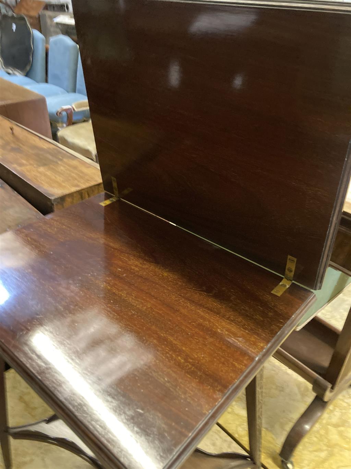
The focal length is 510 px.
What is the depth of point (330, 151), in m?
1.63
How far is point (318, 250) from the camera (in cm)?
171.3
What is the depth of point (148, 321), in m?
1.71
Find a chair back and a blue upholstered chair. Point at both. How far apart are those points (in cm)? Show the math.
Chair back: pixel (63, 63), depth: about 423.7 cm
Blue upholstered chair: pixel (63, 82), depth: about 429.7 cm
Gap across the image: about 14.1 cm
Depth gap = 429.7 - 423.7 = 6.0 cm
Straight-line distance = sqrt(gap across the image^2 + depth gap^2) = sqrt(14.1^2 + 6.0^2) = 15.3 cm
